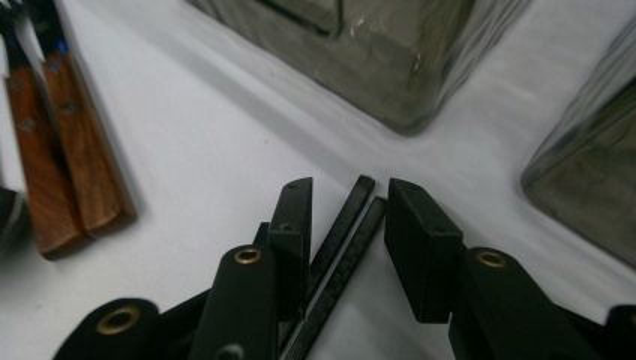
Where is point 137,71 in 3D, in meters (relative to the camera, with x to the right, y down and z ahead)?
(-0.086, -0.052, 0.154)

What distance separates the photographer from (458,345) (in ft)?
0.205

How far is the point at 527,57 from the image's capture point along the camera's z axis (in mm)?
137

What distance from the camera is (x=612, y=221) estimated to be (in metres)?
0.091

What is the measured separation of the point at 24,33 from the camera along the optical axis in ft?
0.560

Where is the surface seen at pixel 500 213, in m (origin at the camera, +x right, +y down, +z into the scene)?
(0.063, 0.012, 0.112)

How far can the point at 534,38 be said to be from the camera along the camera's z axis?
14.0cm

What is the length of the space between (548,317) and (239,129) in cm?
11.6

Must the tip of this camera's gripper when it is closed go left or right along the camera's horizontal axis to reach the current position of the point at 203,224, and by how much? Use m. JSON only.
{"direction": "left", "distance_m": 0.051}

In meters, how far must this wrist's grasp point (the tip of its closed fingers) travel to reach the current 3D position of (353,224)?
0.010

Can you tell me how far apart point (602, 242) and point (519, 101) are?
2.31 inches

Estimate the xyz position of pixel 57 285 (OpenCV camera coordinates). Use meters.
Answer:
(-0.094, 0.038, 0.117)

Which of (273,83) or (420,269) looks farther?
(273,83)

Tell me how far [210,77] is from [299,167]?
0.206 feet

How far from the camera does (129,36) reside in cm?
16.4

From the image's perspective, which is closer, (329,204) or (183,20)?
(329,204)

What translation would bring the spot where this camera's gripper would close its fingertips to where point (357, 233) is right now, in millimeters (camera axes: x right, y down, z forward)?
(5, 12, 0)

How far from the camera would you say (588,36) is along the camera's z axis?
137 millimetres

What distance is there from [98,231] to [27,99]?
0.252ft

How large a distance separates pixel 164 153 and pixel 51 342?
0.246 ft

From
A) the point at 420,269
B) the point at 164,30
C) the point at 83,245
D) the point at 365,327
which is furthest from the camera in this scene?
the point at 164,30

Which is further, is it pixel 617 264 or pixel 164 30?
pixel 164 30

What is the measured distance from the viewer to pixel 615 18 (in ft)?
0.458

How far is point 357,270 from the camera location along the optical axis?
10.9 cm

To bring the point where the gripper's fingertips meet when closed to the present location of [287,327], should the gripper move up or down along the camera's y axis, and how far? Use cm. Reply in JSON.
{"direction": "down", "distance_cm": 3.8}

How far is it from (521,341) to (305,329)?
6.8 cm

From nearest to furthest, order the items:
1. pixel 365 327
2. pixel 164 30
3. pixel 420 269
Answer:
pixel 420 269 → pixel 365 327 → pixel 164 30
